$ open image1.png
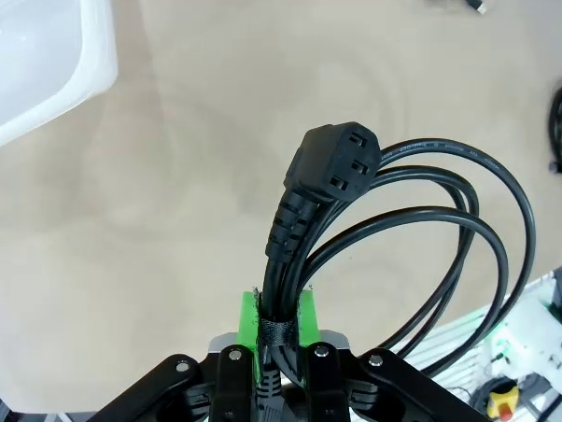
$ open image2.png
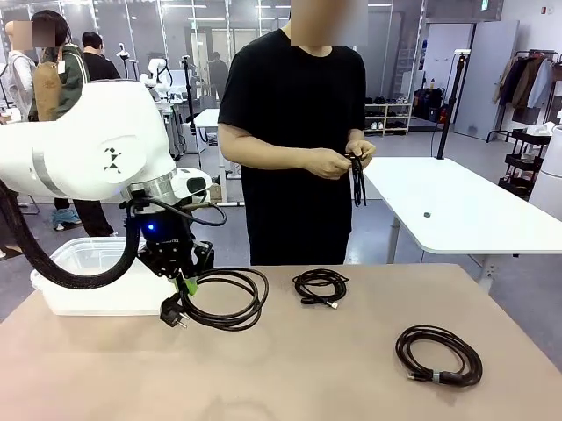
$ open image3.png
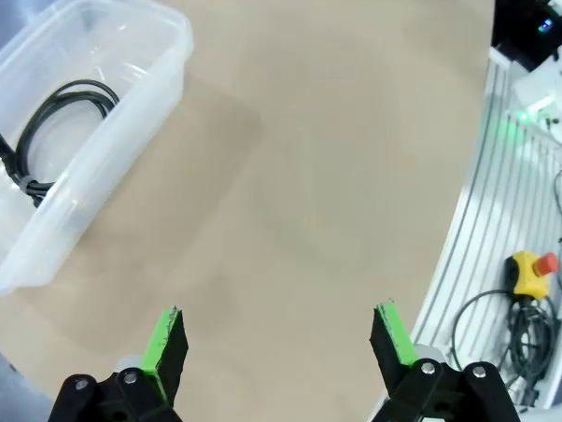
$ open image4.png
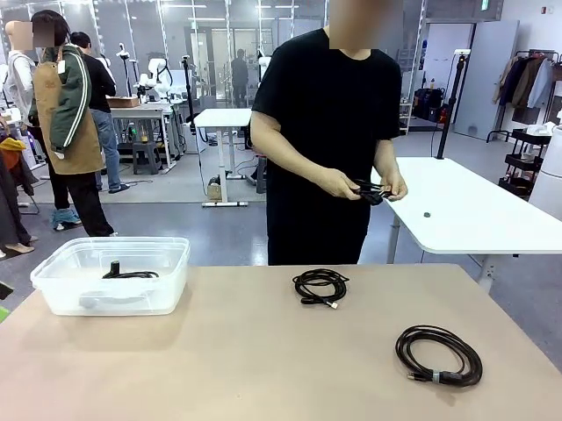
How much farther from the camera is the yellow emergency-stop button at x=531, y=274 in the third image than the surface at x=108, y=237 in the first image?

18.0cm

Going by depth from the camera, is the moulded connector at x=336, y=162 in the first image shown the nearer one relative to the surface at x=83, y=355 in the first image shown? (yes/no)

yes

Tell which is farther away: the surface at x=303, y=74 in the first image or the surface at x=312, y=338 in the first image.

the surface at x=303, y=74 in the first image

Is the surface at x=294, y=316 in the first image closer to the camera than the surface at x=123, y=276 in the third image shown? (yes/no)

yes

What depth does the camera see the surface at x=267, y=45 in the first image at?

roughly 28.6cm

